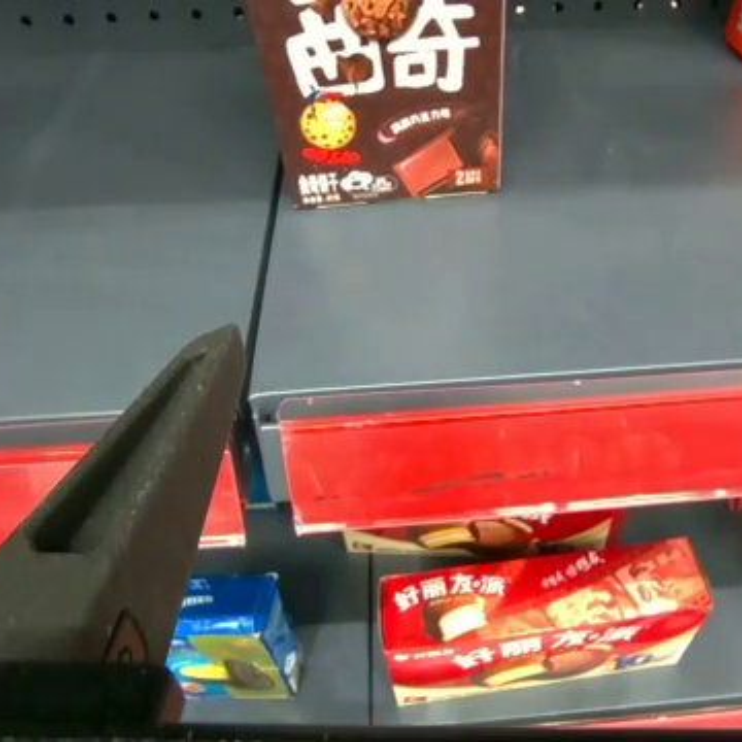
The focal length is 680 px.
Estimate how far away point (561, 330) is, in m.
0.227
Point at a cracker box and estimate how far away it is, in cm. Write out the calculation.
Position in the image: (514, 625)
Edge pixels: (383, 643), (709, 594)
Size in the image = sqrt((709 - 383)^2 + (643 - 594)^2) = 330 px
Real size: about 23.6 cm
Distance from the camera = focal length * real size / size in the image = 680 * 23.6 / 330 = 48.6 cm
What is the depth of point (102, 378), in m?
0.218
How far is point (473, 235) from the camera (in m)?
0.265
